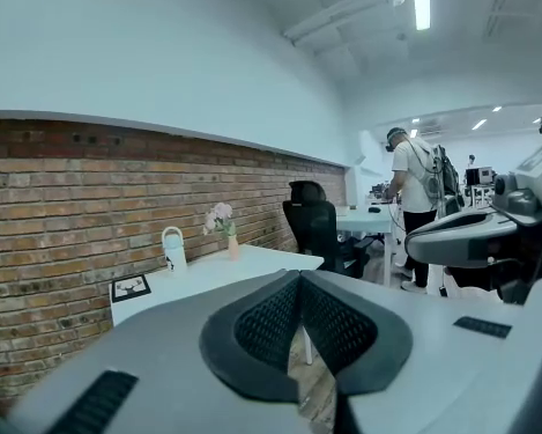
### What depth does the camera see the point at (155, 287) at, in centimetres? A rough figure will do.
65 cm

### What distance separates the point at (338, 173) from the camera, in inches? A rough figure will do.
103 in

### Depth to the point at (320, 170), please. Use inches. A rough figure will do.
84 in

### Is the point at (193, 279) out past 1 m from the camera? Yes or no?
no

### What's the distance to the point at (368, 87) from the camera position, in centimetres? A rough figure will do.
226 cm

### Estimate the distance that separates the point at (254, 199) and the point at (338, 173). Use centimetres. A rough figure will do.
188 cm

